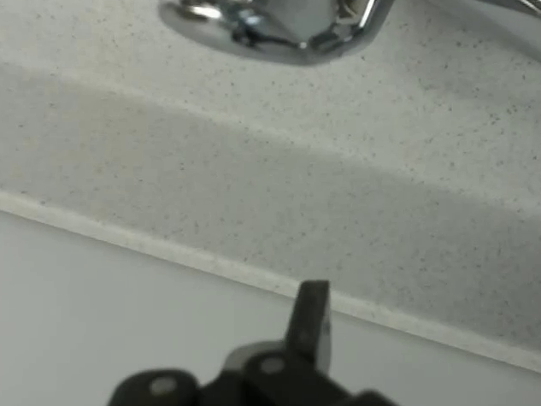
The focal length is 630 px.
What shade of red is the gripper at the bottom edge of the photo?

It is black, not red.

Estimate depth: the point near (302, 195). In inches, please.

13.1 inches

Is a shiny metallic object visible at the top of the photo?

Yes, a shiny metallic object is visible at the top.

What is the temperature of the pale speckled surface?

The temperature of the surface cannot be determined from the photo.

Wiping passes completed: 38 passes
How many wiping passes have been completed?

A total of 38 wiping passes have been completed.

